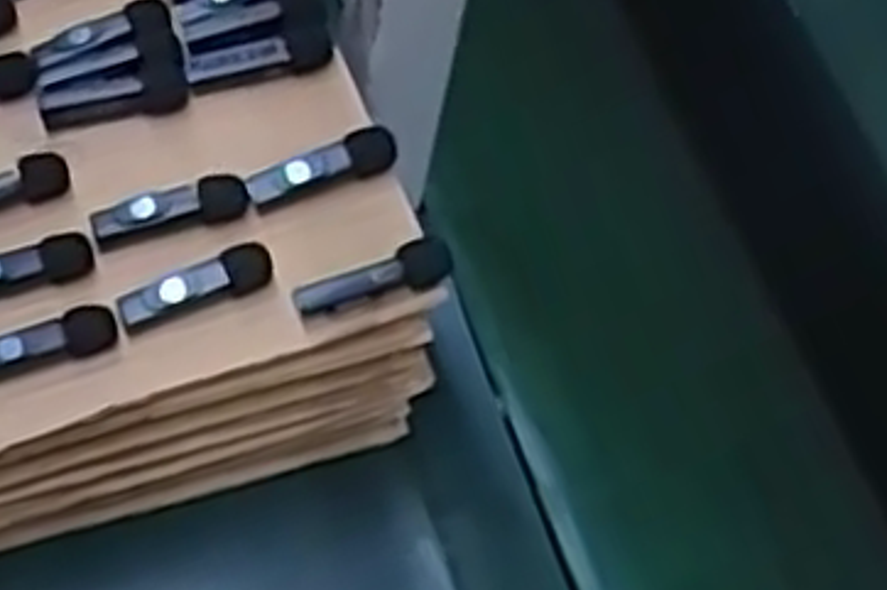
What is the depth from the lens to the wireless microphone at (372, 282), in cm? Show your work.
Opposite edges: (298, 314), (449, 251)
True size parallel to the image plane ≈ 6.5 cm
Size in the image = √((449 - 298)² + (314 - 251)²) = 164 px
Focal length ≈ 1520 px
Depth = focal length · true size / size in the image = 1520 · 6.5 / 164 = 60.2 cm
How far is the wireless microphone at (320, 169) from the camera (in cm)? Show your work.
Opposite edges: (247, 195), (394, 141)
True size parallel to the image plane ≈ 6.6 cm
Size in the image = √((394 - 247)² + (195 - 141)²) = 157 px
Depth = focal length · true size / size in the image = 1520 · 6.6 / 157 = 63.9 cm
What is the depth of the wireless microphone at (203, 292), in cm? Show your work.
Opposite edges: (118, 314), (271, 260)
True size parallel to the image plane ≈ 6.5 cm
Size in the image = √((271 - 118)² + (314 - 260)²) = 162 px
Depth = focal length · true size / size in the image = 1520 · 6.5 / 162 = 61.0 cm
